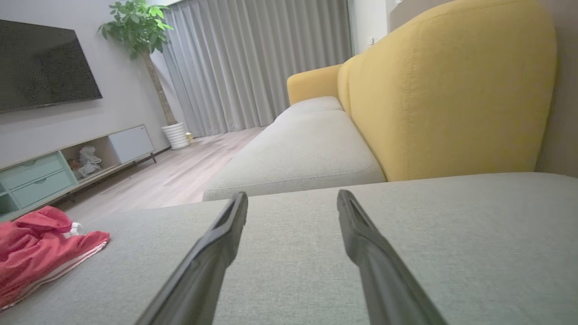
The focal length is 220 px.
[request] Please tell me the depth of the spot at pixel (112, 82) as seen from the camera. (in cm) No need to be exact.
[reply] 268 centimeters
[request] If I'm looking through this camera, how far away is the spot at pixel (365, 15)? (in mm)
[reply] 2100 millimeters
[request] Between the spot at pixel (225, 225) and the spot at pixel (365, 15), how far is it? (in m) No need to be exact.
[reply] 2.69 meters
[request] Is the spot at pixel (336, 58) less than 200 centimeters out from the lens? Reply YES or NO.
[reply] NO
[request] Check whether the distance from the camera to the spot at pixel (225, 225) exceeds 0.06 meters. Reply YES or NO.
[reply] YES
